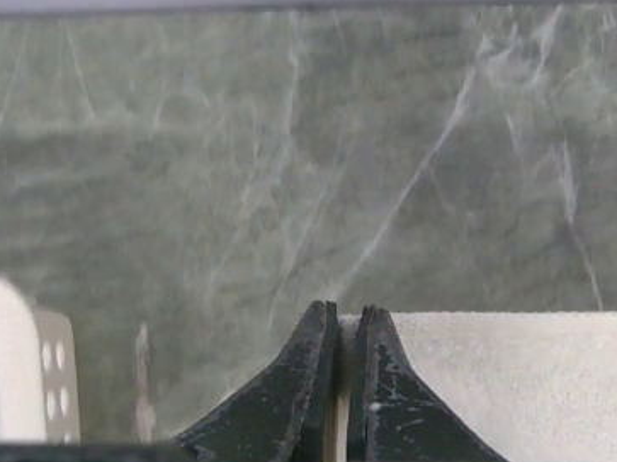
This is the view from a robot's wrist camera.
depth at the spot at <422, 22> (centimetres): 28.6
the spot at <12, 372> depth (centimetres): 19.0
the spot at <266, 33> depth (centimetres): 28.5
